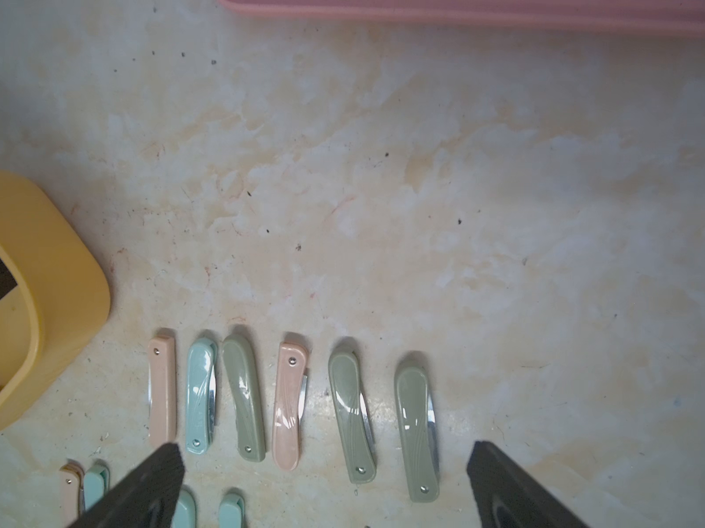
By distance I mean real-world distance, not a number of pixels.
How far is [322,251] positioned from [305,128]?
0.077 m

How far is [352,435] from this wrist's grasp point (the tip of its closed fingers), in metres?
0.141

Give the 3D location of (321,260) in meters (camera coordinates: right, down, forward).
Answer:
(-0.023, -0.002, 0.208)

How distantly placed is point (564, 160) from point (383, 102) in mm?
109

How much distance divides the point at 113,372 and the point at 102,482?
0.362 feet

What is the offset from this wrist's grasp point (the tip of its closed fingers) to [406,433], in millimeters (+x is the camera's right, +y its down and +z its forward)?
(45, 58, 117)

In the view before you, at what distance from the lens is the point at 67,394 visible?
0.841 ft

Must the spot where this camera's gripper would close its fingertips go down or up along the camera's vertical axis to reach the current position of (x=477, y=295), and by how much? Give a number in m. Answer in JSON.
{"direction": "up", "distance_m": 0.035}

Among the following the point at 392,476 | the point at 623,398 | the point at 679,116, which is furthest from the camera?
the point at 392,476

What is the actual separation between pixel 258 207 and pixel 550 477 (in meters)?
0.267

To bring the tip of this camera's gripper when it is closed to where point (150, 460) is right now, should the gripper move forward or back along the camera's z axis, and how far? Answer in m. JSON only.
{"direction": "back", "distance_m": 0.018}

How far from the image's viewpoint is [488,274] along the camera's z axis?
0.643 feet

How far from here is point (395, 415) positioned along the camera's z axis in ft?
0.713

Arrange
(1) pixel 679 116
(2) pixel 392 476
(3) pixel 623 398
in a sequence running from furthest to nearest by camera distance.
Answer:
(2) pixel 392 476, (3) pixel 623 398, (1) pixel 679 116

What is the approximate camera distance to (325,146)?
19.8cm

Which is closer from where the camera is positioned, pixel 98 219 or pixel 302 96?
pixel 302 96

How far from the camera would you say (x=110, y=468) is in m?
0.261

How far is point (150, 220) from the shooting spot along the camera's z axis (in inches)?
8.70

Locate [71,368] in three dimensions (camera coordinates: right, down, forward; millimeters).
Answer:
(-263, 91, 251)

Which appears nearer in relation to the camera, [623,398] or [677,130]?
[677,130]

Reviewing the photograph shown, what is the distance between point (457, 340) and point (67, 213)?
1.052 feet

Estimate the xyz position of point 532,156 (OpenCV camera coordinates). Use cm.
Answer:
(10.4, -5.8, 18.4)

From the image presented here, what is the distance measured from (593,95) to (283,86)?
0.587 ft

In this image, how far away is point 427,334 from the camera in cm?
20.6

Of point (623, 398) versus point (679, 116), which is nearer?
point (679, 116)

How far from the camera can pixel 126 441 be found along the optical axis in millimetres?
254

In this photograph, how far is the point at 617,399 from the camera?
0.195m
